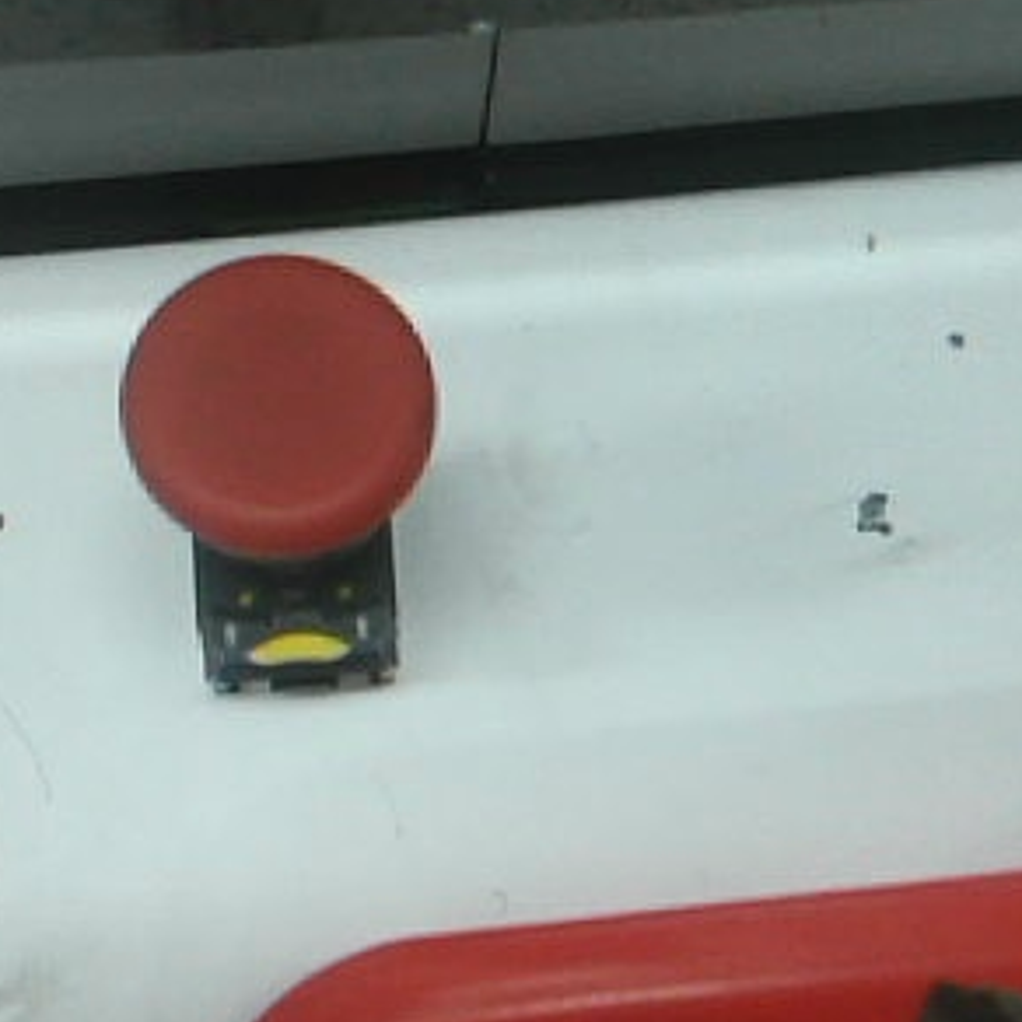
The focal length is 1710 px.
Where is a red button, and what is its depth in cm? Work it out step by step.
Location: (278, 400)
Endpoints: (124, 407), (435, 407)
Size in the image = 435 - 124 = 311 px
Real size ~ 3.8 cm
Distance from the camera = focal length * real size / size in the image = 1710 * 3.8 / 311 = 20.9 cm
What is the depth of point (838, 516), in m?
0.285
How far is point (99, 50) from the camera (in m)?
0.242
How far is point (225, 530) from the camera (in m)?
0.205
